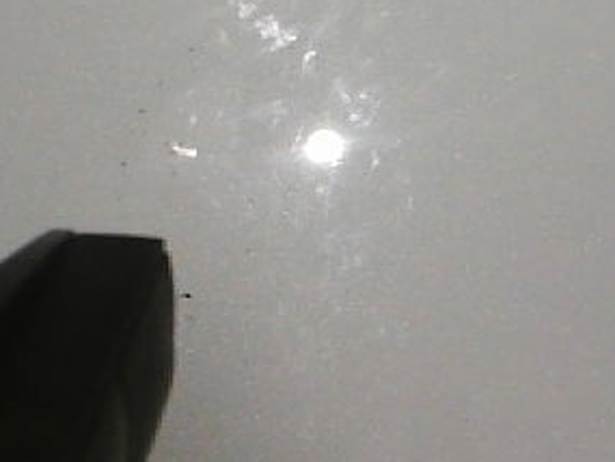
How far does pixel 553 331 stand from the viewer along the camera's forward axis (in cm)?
32.7

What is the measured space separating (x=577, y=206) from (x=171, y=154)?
0.136 m

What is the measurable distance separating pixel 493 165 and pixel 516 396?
0.078m

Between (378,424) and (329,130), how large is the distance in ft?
0.330

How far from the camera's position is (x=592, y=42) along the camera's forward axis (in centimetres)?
37.2

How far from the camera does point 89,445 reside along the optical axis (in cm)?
8.6

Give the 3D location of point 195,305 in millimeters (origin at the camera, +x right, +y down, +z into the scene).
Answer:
(-34, 22, 339)

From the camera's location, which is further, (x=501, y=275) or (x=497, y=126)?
(x=497, y=126)

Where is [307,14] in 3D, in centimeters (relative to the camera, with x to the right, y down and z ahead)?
(-0.1, -7.9, 38.5)

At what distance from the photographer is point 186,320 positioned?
337 millimetres

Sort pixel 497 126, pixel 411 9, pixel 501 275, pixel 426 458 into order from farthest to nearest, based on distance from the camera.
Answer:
pixel 411 9, pixel 497 126, pixel 501 275, pixel 426 458

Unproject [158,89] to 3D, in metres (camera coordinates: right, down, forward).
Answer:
(-0.052, -0.049, 0.375)

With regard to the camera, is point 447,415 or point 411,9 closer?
point 447,415

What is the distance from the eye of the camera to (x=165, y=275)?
11.0 cm

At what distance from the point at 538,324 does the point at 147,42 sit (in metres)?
0.170

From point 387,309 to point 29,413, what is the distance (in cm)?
25.0

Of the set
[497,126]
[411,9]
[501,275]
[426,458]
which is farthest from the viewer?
[411,9]

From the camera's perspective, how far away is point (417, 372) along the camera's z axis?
0.325 meters

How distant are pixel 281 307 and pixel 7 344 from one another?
24.2 centimetres

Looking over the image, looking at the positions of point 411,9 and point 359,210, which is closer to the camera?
point 359,210

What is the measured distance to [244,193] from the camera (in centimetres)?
35.5

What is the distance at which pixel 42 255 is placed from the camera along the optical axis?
10.8 cm

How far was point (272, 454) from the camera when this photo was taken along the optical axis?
12.52 inches
